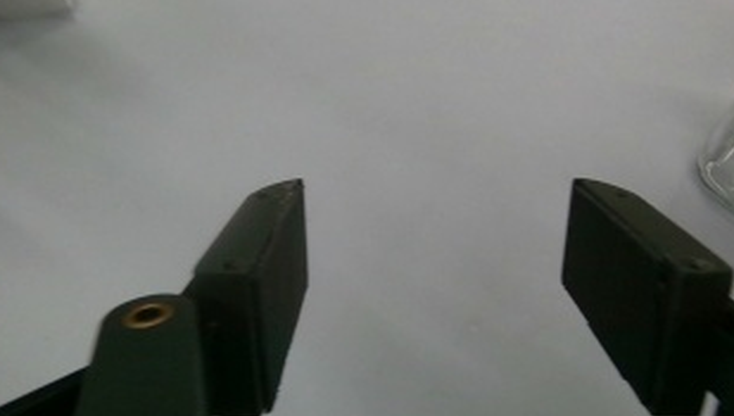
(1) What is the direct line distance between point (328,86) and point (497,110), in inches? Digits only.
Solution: 2.9
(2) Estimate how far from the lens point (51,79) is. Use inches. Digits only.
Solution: 9.2
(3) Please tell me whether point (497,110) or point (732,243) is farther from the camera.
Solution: point (497,110)
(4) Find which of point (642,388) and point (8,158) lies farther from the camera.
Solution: point (8,158)
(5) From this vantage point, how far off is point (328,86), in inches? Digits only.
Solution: 8.8
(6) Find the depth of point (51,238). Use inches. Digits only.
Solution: 7.3
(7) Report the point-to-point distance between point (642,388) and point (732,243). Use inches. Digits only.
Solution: 5.1
